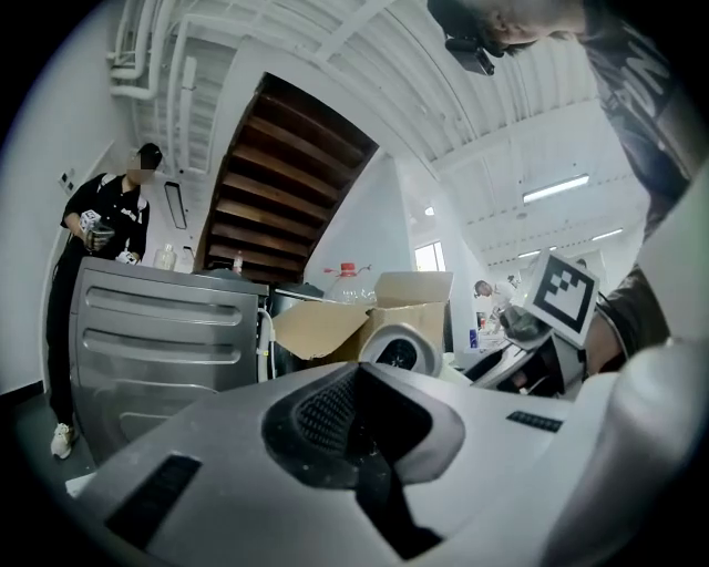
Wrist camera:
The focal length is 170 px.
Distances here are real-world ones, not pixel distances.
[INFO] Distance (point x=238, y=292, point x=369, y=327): 16in
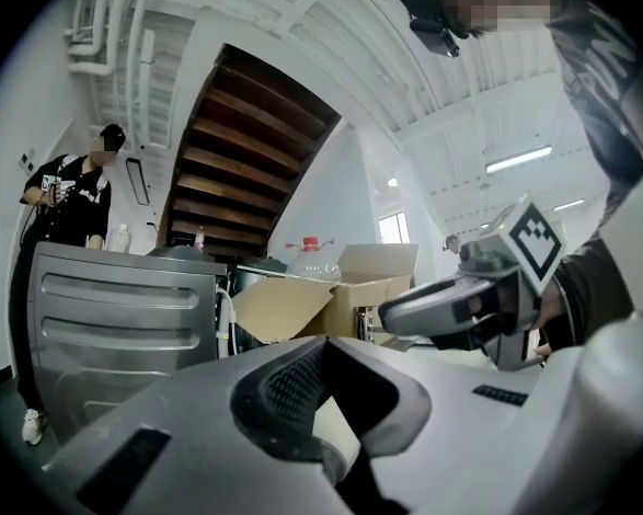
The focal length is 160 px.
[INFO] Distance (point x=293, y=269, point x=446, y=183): 137in
